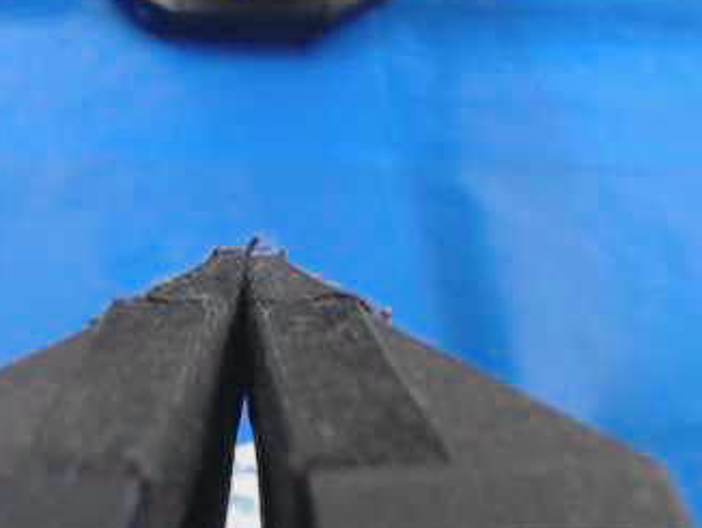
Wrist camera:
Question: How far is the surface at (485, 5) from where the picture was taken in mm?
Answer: 819

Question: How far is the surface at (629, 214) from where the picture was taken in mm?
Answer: 688

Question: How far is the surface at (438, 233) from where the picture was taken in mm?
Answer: 657

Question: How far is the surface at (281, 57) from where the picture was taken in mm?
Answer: 776

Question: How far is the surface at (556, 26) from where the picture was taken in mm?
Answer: 813

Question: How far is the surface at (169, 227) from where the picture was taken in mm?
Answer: 651

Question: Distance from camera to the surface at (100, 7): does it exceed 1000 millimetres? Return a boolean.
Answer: false

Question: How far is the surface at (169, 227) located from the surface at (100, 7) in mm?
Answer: 214

